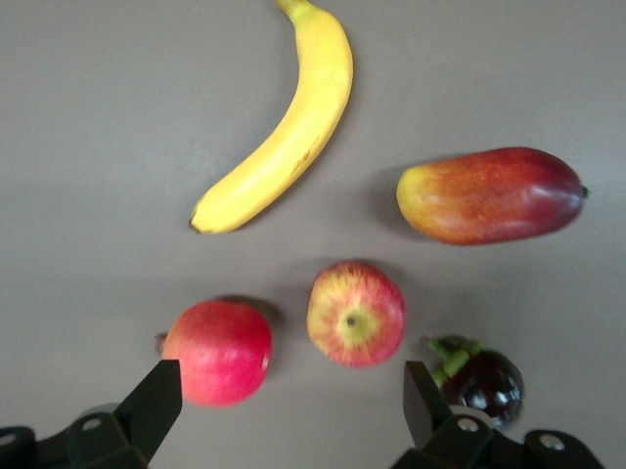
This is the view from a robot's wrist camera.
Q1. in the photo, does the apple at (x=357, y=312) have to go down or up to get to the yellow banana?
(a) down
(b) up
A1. (b) up

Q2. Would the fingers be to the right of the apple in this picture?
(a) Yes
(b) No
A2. (b) No

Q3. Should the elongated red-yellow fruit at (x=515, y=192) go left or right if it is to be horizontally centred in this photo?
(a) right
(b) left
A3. (b) left

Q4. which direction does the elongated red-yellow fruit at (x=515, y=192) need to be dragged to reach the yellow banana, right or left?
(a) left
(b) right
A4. (a) left

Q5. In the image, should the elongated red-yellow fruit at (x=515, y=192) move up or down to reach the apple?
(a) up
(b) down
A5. (b) down

